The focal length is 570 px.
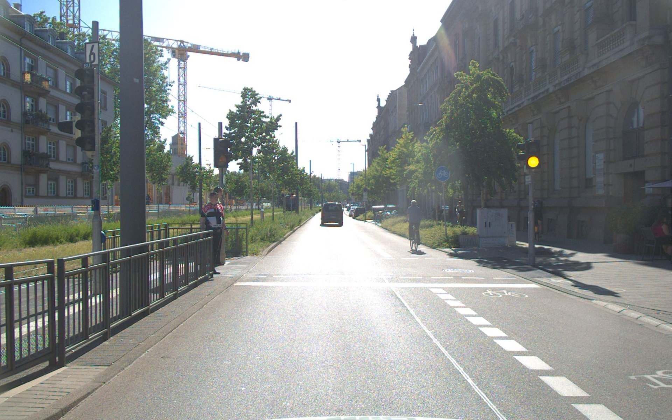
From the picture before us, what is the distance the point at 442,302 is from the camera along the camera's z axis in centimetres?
914

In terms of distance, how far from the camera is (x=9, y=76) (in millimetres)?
44326

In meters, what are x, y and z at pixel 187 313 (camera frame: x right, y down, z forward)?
(-2.16, 1.42, 7.89)

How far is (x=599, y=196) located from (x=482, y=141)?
4908mm

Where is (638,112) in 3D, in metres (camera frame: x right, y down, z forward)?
(10.44, -3.15, 19.89)

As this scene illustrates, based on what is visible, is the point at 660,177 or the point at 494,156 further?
the point at 494,156

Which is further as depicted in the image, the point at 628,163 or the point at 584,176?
the point at 584,176

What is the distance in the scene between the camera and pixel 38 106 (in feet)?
160

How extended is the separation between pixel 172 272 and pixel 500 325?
197 inches

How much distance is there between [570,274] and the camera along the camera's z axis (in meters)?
12.8

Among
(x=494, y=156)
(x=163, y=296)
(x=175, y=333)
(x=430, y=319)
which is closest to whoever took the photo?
(x=175, y=333)

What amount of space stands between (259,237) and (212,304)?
42.6 feet

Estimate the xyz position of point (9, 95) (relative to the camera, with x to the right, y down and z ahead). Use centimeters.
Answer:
(-2595, -829, 4417)

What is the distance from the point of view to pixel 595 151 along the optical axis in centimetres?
2245

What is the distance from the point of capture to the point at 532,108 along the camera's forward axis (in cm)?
2811

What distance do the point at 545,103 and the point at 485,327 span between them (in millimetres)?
22633

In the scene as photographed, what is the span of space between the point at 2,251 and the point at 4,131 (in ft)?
91.3

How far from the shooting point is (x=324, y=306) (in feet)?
28.8

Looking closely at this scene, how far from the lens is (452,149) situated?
23671 millimetres

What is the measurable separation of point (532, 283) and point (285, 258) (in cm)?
760

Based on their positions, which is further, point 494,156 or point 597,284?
point 494,156

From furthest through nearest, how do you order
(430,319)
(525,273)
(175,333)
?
(525,273) > (430,319) > (175,333)

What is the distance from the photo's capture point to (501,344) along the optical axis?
6.38 meters
